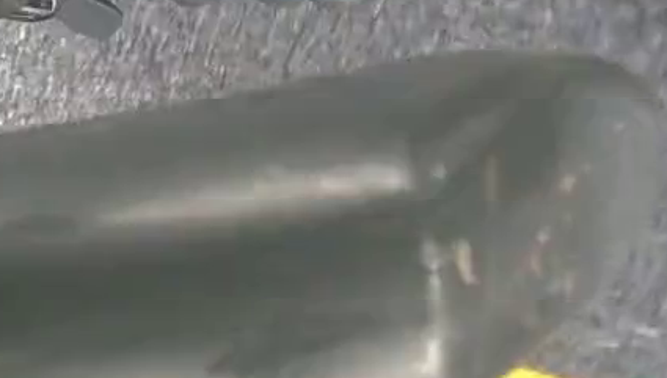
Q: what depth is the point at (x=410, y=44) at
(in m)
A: 0.584
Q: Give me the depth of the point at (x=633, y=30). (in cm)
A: 60.9
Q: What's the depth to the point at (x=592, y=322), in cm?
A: 66.3
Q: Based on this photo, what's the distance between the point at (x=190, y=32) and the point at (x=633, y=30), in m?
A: 0.377
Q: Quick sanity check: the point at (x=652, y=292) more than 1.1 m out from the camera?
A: no
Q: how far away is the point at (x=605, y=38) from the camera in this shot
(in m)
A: 0.606
